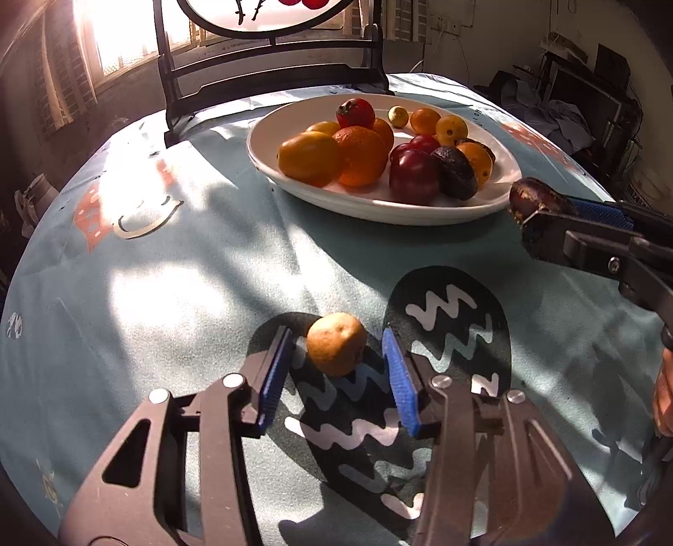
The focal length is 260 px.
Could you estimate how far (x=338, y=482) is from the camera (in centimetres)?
8.3

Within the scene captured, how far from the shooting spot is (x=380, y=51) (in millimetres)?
316

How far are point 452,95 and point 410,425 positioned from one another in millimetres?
549

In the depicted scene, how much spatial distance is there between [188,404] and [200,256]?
0.368ft

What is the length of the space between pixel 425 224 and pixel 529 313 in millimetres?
91

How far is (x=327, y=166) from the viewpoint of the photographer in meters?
0.146

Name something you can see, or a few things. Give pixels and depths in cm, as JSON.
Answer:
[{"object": "small orange fruit", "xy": [335, 350], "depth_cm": 10.3}, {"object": "light blue printed cloth", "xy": [168, 294], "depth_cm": 13.7}]

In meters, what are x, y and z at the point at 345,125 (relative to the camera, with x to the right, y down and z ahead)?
(0.007, -0.107, 0.176)

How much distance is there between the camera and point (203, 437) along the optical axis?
49mm

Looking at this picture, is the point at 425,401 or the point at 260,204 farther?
the point at 260,204

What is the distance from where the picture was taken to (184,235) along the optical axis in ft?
0.556

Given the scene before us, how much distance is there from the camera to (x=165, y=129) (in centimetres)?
33.7

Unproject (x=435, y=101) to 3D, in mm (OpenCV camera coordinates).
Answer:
(177, -295, 366)

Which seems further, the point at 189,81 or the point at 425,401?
the point at 189,81

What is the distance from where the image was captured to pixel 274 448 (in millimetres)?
92

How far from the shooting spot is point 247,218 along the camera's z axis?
17.9 cm

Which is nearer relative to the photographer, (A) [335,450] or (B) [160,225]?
(A) [335,450]

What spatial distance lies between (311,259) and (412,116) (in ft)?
0.718
